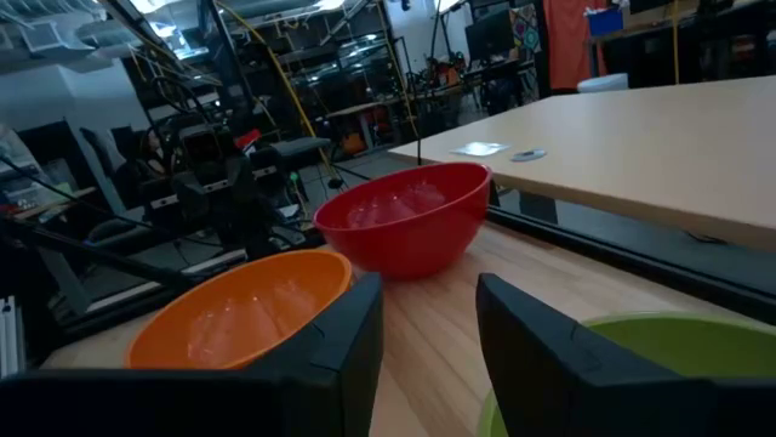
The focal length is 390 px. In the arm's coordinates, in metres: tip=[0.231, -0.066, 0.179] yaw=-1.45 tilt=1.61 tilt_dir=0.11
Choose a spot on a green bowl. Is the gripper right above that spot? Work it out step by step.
Green bowl: at (699, 345)
Where the gripper would land: below the image
Offset right in the image ≈ 0.138 m
Offset up in the image ≈ 0.094 m
Image right, in the arm's axes = (cos(yaw), sin(yaw)) = (cos(-1.45), sin(-1.45)) = (0.121, -0.993)
Image up, in the arm's axes = (-sin(yaw), cos(yaw)) = (0.993, 0.121)
Move = offset right · image right + offset up · image up = 0.138 · (0.121, -0.993) + 0.094 · (0.993, 0.121) = (0.110, -0.126) m
Goal = tip + move = (0.231, -0.066) + (0.110, -0.126) = (0.341, -0.192) m
Distance to move = √(0.110² + (-0.126)²) = 0.167 m
Lined up (within 0.02 m)? 0.167 ≥ 0.02, so no
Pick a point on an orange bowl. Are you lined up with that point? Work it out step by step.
Orange bowl: at (238, 315)
Where the gripper would land: below the image
Offset right in the image ≈ -0.229 m
Offset up in the image ≈ 0.292 m
Image right, in the arm's axes = (cos(yaw), sin(yaw)) = (cos(-1.45), sin(-1.45)) = (0.121, -0.993)
Image up, in the arm's axes = (-sin(yaw), cos(yaw)) = (0.993, 0.121)
Move = offset right · image right + offset up · image up = -0.229 · (0.121, -0.993) + 0.292 · (0.993, 0.121) = (0.262, 0.263) m
Goal = tip + move = (0.231, -0.066) + (0.262, 0.263) = (0.493, 0.197) m
Distance to move = √(0.262² + 0.263²) = 0.371 m
Lined up (within 0.02 m)? 0.371 ≥ 0.02, so no
